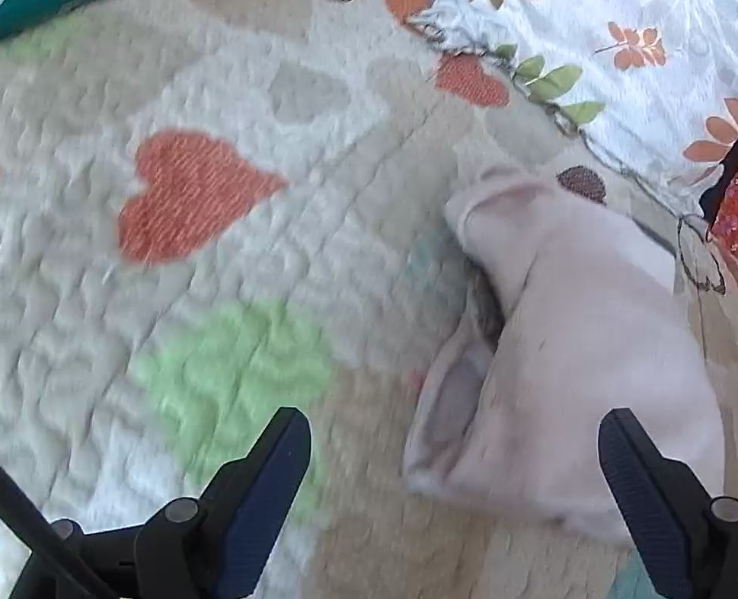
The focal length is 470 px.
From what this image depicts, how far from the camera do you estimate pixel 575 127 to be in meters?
0.466

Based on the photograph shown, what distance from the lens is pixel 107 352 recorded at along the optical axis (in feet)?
0.568

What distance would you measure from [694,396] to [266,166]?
29.6cm

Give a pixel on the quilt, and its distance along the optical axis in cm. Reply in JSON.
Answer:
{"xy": [155, 251], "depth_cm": 20.4}

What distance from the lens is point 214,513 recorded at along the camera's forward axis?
7.5cm

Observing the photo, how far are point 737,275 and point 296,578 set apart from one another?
663mm

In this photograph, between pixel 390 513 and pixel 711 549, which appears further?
pixel 390 513

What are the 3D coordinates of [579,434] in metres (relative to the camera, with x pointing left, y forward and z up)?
(-0.097, 0.197, -0.064)

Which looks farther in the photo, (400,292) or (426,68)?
(426,68)

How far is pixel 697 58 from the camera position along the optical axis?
1.248 feet

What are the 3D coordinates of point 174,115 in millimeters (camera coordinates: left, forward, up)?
(120, 247, 106)

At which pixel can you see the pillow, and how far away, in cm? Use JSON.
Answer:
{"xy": [628, 6], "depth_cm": 38.9}

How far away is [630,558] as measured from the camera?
221mm

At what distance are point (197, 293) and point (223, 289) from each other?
0.013 meters

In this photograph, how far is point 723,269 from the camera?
48.3 cm

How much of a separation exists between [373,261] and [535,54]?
0.347 meters

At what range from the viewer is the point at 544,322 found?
8.81 inches

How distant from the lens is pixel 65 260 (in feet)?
0.593

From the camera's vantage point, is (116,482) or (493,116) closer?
(116,482)
